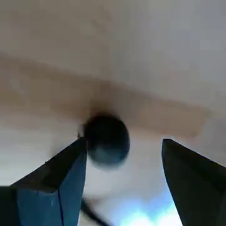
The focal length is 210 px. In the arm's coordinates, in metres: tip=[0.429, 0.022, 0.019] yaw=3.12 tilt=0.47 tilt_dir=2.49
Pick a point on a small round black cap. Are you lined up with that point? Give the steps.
Small round black cap: pixel (107, 139)
Going straight down, the gripper lands at: (119, 133)
Offset right in the image ≈ -0.008 m
Offset up in the image ≈ -0.001 m
Image right, in the arm's axes = (cos(yaw), sin(yaw)) = (cos(3.12), sin(3.12)) = (-1.000, 0.022)
Image up, in the arm's axes = (-sin(yaw), cos(yaw)) = (-0.022, -1.000)
Move = offset right * image right + offset up * image up = -0.008 * (-1.000, 0.022) + (-0.001) * (-0.022, -1.000) = (0.008, 0.001) m
Target = tip + move = (0.429, 0.022) + (0.008, 0.001) = (0.437, 0.023) m
Distance to move = sqrt(0.008^2 + 0.001^2) = 0.008 m
Lined up (within 0.02 m)? 0.008 < 0.02, so yes
